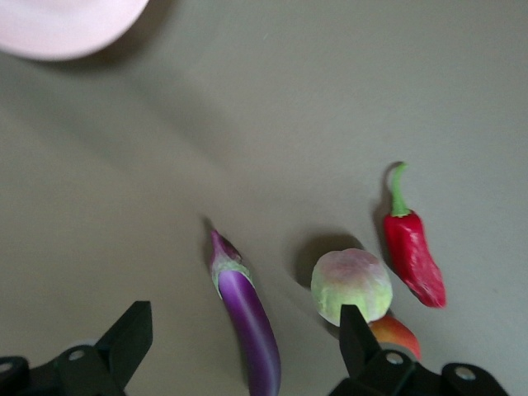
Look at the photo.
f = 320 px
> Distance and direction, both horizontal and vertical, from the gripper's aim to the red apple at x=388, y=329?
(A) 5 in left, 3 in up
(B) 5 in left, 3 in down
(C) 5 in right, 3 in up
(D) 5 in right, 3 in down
(D) 5 in right, 3 in down
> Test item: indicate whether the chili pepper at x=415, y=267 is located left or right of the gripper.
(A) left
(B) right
(B) right
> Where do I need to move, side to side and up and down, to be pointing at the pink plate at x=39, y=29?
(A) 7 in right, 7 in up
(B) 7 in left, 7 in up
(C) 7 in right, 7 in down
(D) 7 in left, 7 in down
(B) 7 in left, 7 in up
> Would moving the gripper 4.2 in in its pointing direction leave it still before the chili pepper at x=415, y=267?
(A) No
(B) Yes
(B) Yes
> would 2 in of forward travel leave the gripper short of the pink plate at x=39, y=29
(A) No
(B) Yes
(B) Yes
